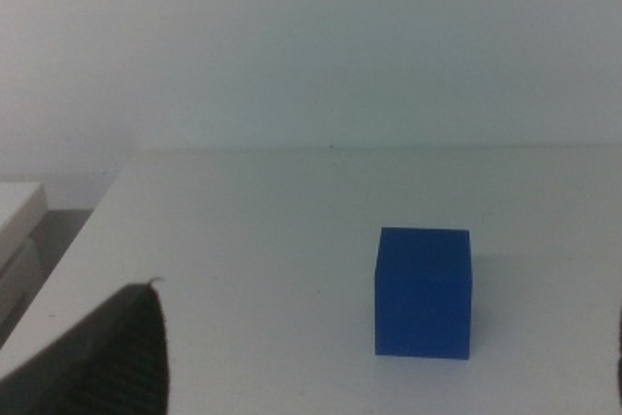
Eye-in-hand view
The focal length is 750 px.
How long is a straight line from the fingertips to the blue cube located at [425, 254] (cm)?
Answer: approximately 28.4 cm
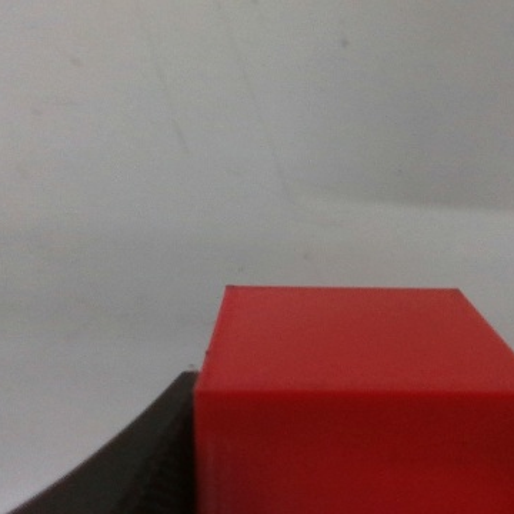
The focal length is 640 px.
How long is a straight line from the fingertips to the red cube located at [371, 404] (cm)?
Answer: approximately 2.2 cm
